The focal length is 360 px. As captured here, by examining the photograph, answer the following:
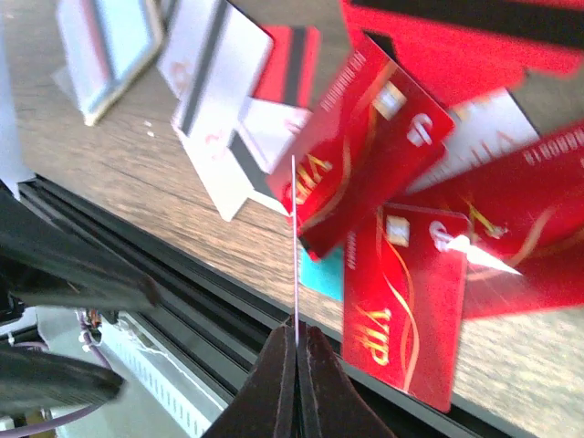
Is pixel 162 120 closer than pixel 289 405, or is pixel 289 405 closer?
pixel 289 405

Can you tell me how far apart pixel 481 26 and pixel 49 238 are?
0.146m

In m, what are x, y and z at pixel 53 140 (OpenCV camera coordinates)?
(-0.293, -0.096, 0.435)

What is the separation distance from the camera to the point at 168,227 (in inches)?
10.99

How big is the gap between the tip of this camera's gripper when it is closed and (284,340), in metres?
0.017

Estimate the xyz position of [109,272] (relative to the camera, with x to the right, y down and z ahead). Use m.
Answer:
(-0.051, 0.015, 0.100)

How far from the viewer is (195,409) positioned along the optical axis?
293mm

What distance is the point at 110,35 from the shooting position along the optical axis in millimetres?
273

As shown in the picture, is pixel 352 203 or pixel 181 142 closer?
pixel 352 203

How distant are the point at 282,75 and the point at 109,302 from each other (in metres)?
0.126

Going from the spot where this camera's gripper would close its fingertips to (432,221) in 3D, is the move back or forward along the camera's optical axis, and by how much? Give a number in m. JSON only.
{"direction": "forward", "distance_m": 0.040}

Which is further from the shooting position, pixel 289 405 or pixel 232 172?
pixel 232 172

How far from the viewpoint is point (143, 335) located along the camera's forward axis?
1.112ft

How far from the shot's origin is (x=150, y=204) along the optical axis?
29.3cm

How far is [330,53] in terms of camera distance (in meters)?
0.154

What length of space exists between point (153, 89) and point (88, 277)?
198mm

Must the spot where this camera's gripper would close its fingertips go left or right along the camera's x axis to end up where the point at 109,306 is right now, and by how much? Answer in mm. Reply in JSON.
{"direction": "left", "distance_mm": 61}

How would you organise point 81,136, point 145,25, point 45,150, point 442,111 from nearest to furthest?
point 442,111 < point 145,25 < point 81,136 < point 45,150

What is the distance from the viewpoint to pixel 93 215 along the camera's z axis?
1.272ft

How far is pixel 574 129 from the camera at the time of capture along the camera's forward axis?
0.337 ft

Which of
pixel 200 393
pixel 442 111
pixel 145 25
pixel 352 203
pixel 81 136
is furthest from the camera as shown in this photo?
pixel 81 136

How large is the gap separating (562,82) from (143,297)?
138 millimetres

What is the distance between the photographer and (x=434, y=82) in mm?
126

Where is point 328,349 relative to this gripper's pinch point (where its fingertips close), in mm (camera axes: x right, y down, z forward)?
(7, -6, -19)

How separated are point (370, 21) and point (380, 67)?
1.9 centimetres

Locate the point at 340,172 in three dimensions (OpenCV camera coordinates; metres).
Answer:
(0.022, -0.020, 0.158)

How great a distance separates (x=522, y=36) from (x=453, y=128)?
0.032m
